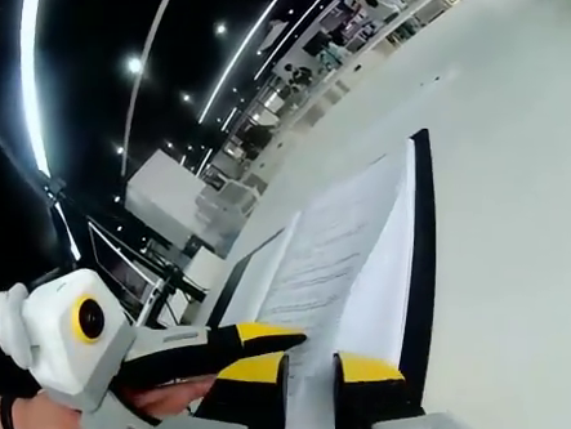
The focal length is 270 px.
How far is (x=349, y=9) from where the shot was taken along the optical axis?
12.291 feet

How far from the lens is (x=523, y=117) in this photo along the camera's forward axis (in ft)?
0.41

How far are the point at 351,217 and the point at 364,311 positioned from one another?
11.4 centimetres

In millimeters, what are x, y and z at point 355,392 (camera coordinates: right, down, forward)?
(23, 60, 76)

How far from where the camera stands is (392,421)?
57mm

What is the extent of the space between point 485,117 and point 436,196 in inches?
3.41

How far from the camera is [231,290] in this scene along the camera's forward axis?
0.49 metres

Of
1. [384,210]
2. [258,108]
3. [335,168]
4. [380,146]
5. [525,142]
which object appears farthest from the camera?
[258,108]

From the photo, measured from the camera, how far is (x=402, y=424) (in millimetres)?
54

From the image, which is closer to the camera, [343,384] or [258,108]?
[343,384]

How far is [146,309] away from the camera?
22.82 inches

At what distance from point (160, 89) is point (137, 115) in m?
0.55

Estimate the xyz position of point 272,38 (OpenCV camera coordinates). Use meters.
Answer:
(-0.336, -3.799, 4.961)

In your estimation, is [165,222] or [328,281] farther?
[165,222]

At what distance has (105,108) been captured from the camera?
111.73 inches

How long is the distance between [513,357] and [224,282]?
0.58 metres

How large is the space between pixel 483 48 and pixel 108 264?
1.02 metres

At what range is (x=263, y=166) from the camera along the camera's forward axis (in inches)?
119.07

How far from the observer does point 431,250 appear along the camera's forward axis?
0.471 ft

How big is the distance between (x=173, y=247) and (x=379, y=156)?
5.11m

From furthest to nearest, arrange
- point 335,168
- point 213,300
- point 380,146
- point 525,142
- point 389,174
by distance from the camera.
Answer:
point 213,300, point 335,168, point 380,146, point 389,174, point 525,142

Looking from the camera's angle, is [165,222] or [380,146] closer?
[380,146]

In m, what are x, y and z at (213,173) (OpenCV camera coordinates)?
(-1.354, -0.784, 4.963)
